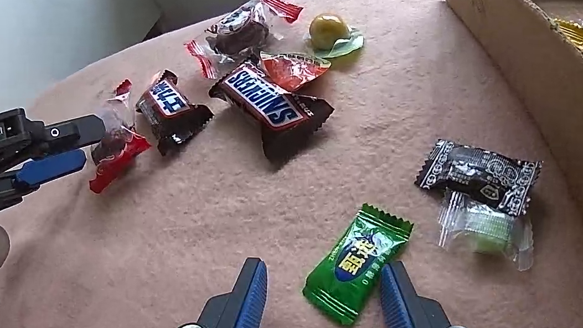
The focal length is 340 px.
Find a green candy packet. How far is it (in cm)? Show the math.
Location: (355, 265)
Edge pixels: (323, 312), (388, 212)
Size in the image = √((388 - 323)² + (312 - 212)²) = 119 px
Actual size ≈ 4.8 cm
Depth = focal length · actual size / size in the image = 340 · 4.8 / 119 = 13.7 cm
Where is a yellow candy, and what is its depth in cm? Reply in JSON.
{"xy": [330, 32], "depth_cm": 20.5}
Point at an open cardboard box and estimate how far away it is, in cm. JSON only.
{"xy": [535, 21], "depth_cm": 9.7}
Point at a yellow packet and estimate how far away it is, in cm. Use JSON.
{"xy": [576, 35], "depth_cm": 12.2}
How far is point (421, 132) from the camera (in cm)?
16.0
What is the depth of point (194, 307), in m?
0.140
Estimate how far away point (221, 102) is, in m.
0.218
